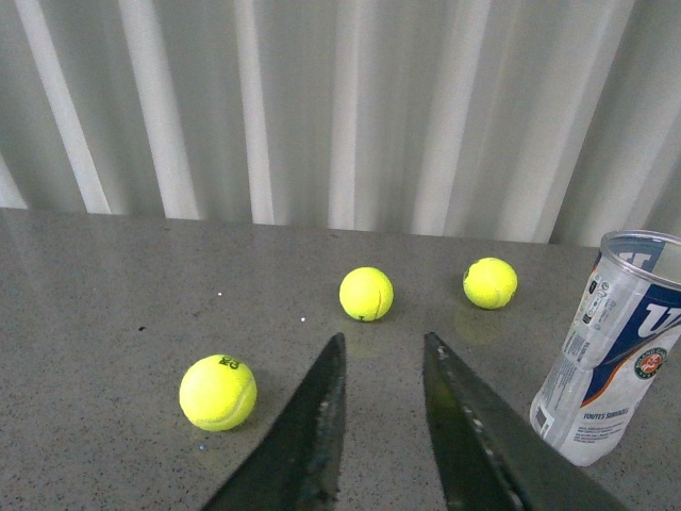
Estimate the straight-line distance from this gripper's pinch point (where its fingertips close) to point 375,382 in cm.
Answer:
37.0

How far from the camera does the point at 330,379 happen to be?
80 mm

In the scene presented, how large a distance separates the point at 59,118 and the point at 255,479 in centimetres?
78.0

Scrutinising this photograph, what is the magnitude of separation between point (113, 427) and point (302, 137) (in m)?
0.489

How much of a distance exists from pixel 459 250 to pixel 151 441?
53.2 cm

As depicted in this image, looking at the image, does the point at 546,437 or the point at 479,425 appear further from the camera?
the point at 546,437

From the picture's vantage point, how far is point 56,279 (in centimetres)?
58.1

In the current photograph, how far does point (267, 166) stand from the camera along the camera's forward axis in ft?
2.253

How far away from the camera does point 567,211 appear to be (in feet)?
2.474

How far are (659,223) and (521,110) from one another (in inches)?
12.88

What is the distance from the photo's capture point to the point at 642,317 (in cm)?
29.5

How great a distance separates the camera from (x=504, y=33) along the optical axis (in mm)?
587

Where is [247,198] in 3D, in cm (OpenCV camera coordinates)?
(-16.3, -11.1, 74.8)

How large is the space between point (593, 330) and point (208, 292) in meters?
0.451

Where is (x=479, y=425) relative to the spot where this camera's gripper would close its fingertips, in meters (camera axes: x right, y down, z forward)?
(0.014, 0.005, -0.033)

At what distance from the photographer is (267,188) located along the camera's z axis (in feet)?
2.337

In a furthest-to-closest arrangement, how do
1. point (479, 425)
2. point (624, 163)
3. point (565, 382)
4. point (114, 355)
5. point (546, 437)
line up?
1. point (624, 163)
2. point (114, 355)
3. point (546, 437)
4. point (565, 382)
5. point (479, 425)

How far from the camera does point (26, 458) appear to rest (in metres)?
0.358

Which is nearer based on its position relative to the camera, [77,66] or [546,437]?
[546,437]

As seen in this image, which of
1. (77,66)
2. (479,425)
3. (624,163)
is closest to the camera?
(479,425)

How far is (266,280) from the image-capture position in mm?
607

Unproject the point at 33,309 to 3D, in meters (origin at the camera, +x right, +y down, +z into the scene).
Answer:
(-0.381, 0.059, 0.523)

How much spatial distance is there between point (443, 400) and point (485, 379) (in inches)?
16.66

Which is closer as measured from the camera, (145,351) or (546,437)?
(546,437)

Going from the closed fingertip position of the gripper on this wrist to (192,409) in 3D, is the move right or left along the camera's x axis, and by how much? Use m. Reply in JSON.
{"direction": "left", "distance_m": 0.137}

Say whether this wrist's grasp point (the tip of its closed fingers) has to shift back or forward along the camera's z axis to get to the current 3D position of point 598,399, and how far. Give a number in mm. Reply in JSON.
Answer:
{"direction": "forward", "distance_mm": 240}

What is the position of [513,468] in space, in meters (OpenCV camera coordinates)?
(0.025, 0.030, 0.061)
